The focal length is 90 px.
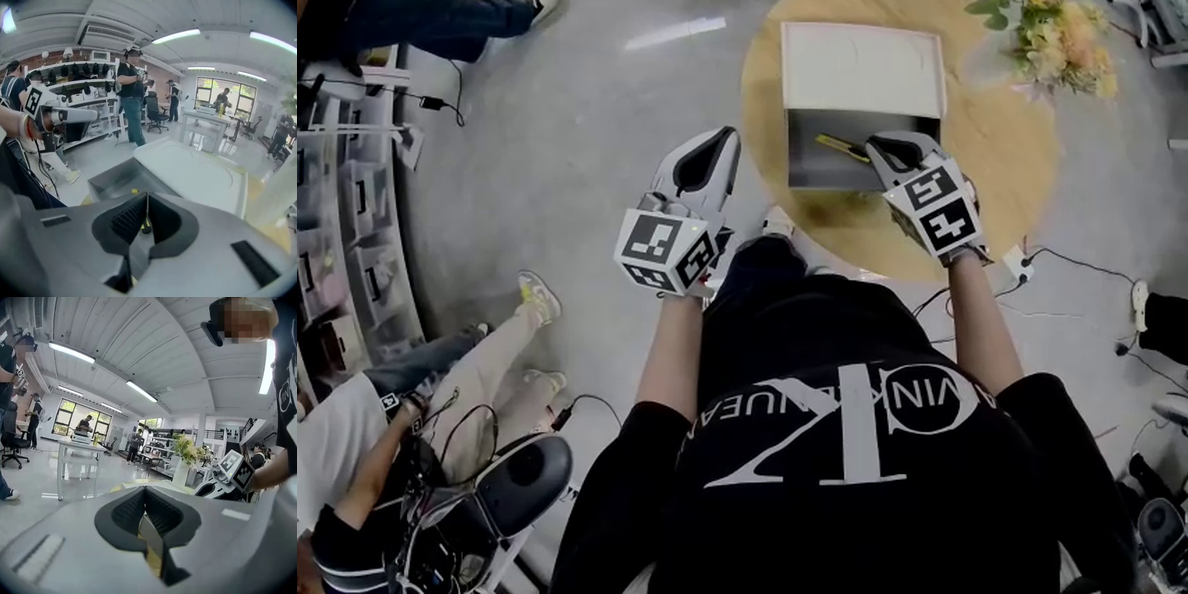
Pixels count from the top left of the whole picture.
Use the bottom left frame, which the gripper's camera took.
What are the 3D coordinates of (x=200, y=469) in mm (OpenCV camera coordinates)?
(1390, 646, 2116)

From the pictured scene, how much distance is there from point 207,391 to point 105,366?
294.7 cm

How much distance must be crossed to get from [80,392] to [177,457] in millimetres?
5356

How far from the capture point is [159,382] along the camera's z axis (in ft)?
7.932

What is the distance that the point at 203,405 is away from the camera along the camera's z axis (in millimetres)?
2943

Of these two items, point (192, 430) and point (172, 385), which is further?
point (192, 430)

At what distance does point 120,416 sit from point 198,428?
421.6cm

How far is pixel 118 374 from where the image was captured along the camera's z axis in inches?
82.50

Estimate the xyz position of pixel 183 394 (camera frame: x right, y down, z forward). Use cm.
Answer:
(122.3, -180.4, 271.0)

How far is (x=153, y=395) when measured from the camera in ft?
10.541

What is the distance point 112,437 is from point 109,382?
292.4cm

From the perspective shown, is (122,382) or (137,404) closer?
(122,382)

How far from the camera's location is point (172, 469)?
2.612 m

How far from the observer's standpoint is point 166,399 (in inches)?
131.48

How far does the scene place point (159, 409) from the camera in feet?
14.014

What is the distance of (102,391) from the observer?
3444mm

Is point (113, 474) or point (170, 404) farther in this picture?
point (170, 404)
